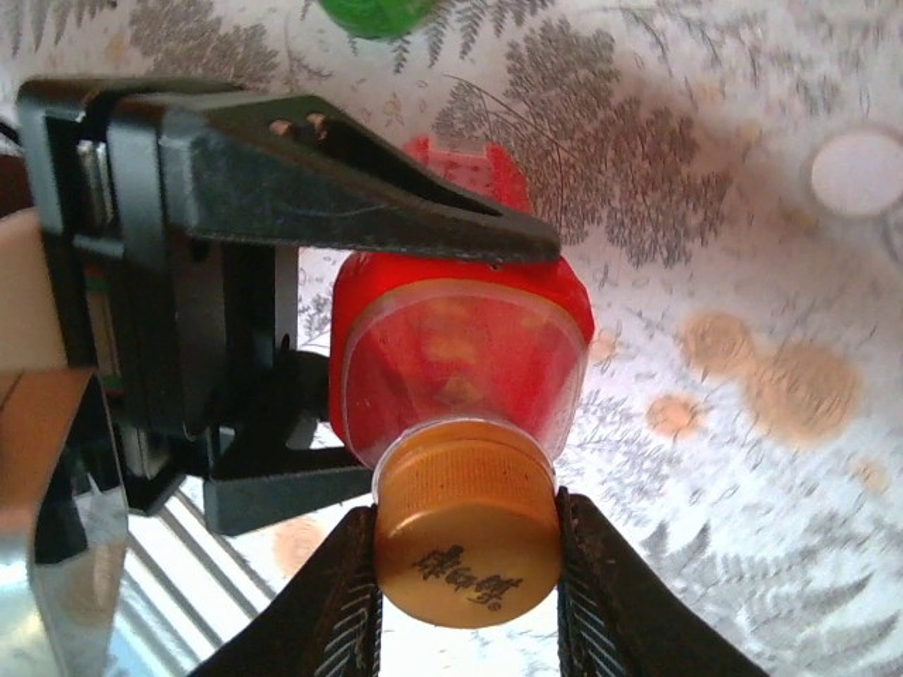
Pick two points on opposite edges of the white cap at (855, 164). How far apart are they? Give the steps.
Real span: about 3.8 cm
Opposite edges: (855, 131), (855, 216)
Span in pixels = 216 - 131 = 85 px
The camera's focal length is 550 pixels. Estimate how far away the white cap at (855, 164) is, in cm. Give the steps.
Depth = focal length * real span / span in pixels = 550 * 3.8 / 85 = 24.6 cm
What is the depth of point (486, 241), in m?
0.114
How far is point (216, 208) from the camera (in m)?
0.097
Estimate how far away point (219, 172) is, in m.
0.095
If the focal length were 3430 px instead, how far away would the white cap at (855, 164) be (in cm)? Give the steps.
Depth = focal length * real span / span in pixels = 3430 * 3.8 / 85 = 153.3 cm
